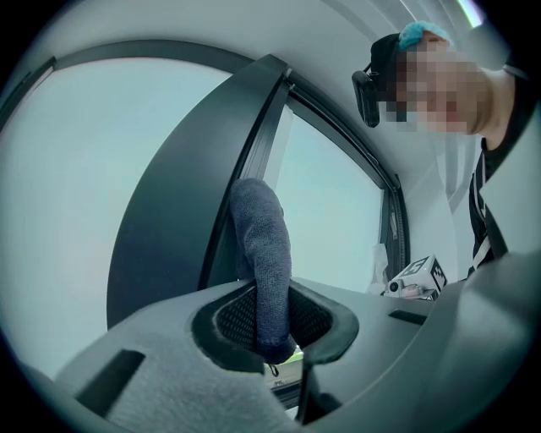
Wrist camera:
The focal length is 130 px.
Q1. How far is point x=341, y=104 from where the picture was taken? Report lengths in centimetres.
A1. 37.5 centimetres.

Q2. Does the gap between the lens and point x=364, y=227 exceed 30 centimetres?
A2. yes

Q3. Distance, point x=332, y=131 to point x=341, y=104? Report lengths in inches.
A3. 5.1 inches

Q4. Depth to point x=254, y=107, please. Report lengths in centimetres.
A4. 14.7 centimetres from the camera.

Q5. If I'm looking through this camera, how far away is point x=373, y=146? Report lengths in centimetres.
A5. Point x=373, y=146 sits about 42.2 centimetres away.

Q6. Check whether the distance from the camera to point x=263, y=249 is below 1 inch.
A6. no

